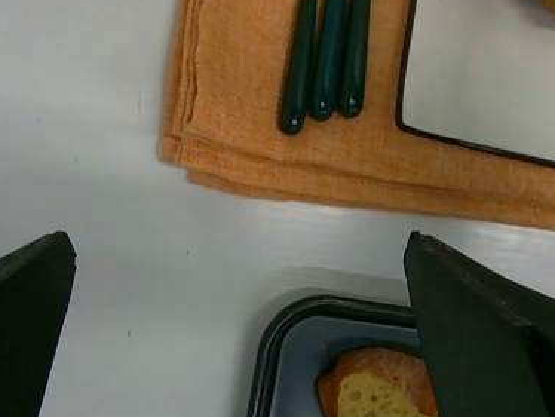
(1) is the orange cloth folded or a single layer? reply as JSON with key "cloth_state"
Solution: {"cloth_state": "folded"}
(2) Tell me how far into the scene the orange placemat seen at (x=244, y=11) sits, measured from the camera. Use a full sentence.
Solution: Measured from the camera, the orange placemat seen at (x=244, y=11) is 32.3 cm away.
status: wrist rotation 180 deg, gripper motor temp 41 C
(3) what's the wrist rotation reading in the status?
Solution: 180 deg
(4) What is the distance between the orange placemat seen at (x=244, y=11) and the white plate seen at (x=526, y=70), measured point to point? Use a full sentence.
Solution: distance from the orange placemat seen at (x=244, y=11) to the white plate seen at (x=526, y=70) is roughly 16.8 cm
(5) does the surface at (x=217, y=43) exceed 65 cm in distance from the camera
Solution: no
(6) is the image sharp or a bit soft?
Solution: a bit soft
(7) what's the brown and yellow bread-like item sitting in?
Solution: a dark tray
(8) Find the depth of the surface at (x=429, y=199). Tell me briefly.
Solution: The depth of the surface at (x=429, y=199) is 34.4 cm.
